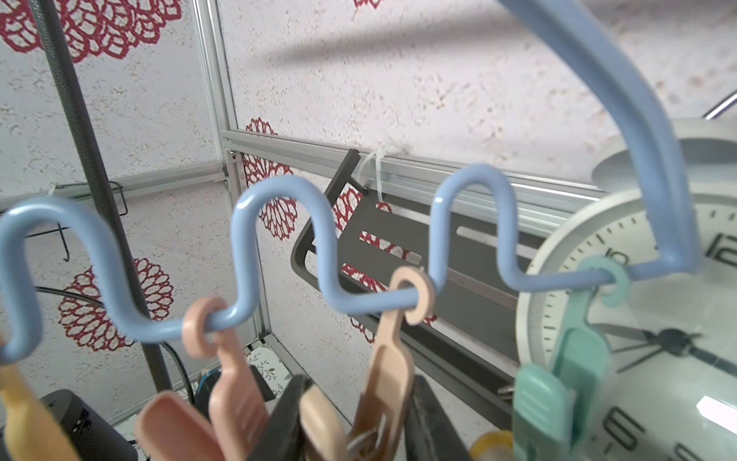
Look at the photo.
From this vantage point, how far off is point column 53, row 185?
I'd say 49 centimeters.
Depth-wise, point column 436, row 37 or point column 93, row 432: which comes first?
Point column 93, row 432 is the nearer one.
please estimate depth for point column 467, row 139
Depth: 26 centimeters.
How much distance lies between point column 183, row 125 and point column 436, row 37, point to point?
52 centimeters or so.
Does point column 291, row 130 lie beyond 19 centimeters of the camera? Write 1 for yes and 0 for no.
1
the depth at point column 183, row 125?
Estimated at 59 centimeters.
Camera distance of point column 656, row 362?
12 centimeters or so.
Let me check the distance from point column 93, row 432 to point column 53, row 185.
Around 48 centimeters.
